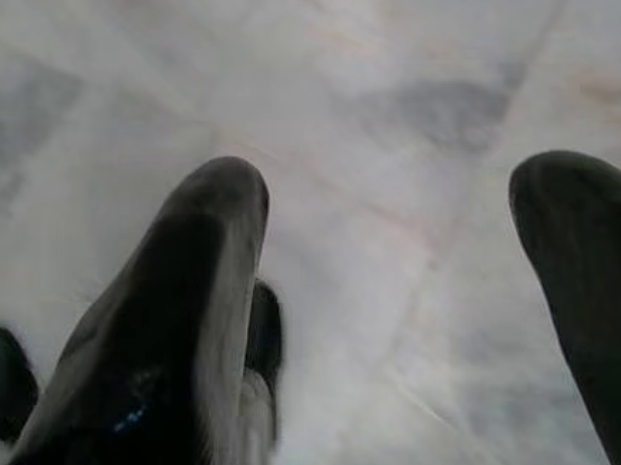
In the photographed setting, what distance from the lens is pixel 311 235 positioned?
25.94 inches

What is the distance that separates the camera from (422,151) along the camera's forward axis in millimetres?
658

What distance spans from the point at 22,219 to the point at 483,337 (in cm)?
54.8

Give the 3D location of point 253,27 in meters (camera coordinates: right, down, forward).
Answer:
(-0.067, -0.240, 0.656)

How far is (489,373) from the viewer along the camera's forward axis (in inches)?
25.95

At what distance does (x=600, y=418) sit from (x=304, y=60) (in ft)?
2.044

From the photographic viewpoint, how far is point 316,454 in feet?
2.173

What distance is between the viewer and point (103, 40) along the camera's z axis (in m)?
0.657

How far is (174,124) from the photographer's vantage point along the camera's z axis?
2.161ft

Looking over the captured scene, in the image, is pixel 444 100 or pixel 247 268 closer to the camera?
pixel 247 268

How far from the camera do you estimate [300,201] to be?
2.162 feet

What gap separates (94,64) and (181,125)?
0.420 feet

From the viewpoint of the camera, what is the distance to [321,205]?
0.659 metres

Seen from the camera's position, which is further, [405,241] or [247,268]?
[405,241]

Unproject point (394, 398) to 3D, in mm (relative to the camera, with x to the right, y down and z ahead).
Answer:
(94, 185, 660)

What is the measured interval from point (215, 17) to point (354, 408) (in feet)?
1.566

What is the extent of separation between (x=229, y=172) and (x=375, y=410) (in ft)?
2.016

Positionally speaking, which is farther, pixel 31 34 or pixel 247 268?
pixel 31 34

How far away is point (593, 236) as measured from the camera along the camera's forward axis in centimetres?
7.6

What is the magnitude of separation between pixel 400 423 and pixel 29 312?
1.451 feet

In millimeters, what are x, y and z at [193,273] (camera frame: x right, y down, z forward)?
(-13, 4, 64)
